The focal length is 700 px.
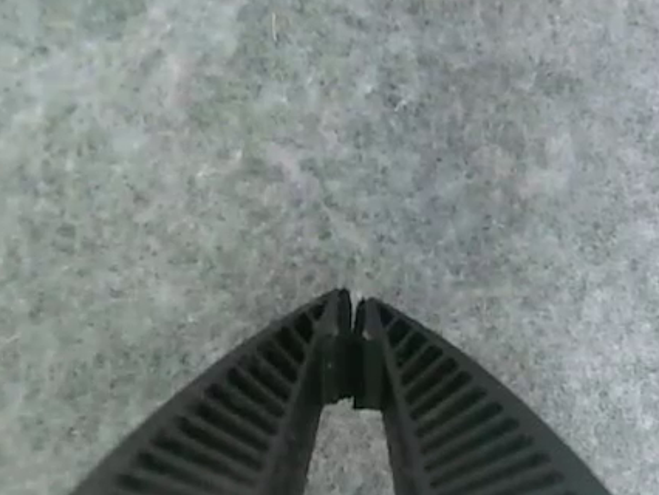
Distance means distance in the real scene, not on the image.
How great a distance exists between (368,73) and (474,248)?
0.043 meters

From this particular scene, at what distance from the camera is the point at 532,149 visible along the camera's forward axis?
15.1 cm

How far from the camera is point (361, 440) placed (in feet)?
0.465

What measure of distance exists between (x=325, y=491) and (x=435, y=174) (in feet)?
0.218

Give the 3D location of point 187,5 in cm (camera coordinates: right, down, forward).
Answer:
(-2.7, -4.7, 13.5)

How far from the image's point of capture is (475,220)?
5.84 inches

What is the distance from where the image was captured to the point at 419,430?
98 mm

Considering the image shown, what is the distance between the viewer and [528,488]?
0.087 m

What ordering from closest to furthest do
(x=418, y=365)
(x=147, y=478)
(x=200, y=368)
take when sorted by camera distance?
1. (x=147, y=478)
2. (x=418, y=365)
3. (x=200, y=368)

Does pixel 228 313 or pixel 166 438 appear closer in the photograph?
pixel 166 438

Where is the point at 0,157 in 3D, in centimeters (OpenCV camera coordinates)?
(-5.8, -1.6, 12.9)

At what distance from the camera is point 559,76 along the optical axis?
0.502 ft

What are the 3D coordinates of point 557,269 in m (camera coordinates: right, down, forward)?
(0.050, 0.005, 0.152)

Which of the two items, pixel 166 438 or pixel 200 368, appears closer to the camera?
pixel 166 438

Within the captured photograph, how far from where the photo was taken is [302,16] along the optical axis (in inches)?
5.53

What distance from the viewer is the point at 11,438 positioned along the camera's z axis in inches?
5.08

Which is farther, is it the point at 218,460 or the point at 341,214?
the point at 341,214

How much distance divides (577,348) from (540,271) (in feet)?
0.063

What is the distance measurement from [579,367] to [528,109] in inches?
2.29

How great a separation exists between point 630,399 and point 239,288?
0.297 feet

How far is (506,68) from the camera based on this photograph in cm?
15.0

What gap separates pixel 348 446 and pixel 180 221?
0.054 metres

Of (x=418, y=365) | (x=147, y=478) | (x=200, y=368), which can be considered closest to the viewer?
(x=147, y=478)
